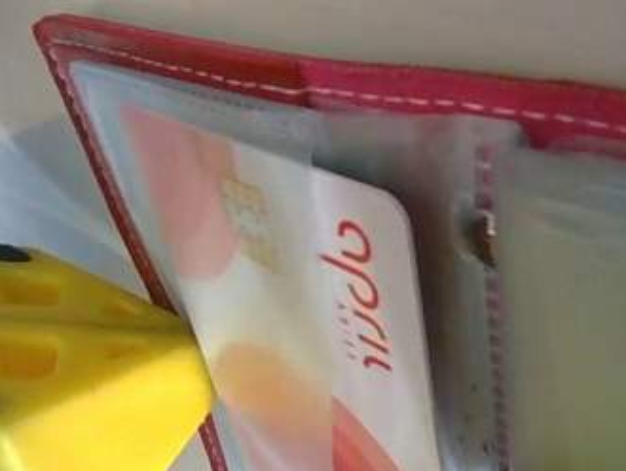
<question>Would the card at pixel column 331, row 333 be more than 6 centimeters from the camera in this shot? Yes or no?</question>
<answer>yes</answer>
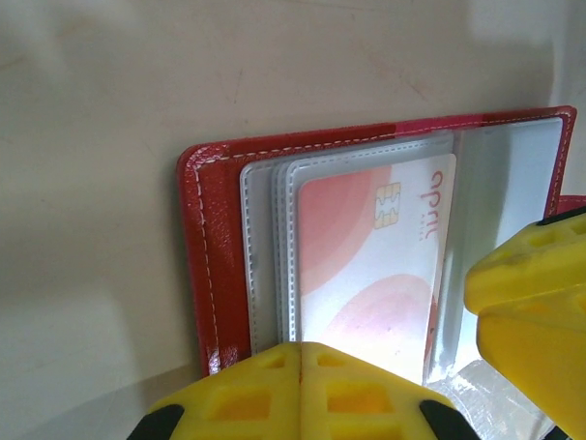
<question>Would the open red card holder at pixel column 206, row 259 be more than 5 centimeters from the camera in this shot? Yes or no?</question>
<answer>yes</answer>
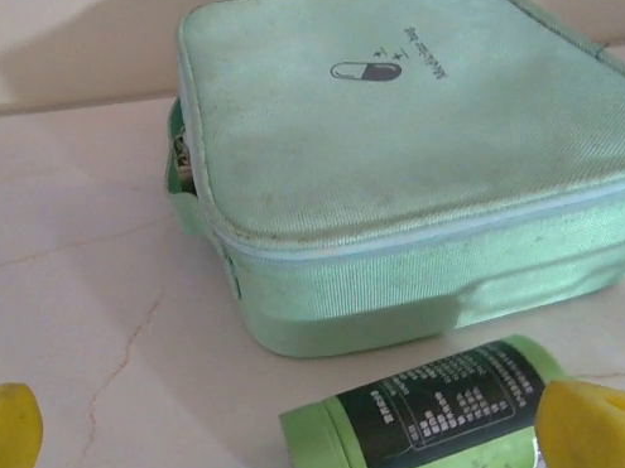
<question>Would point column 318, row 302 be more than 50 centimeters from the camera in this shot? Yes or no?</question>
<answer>no</answer>
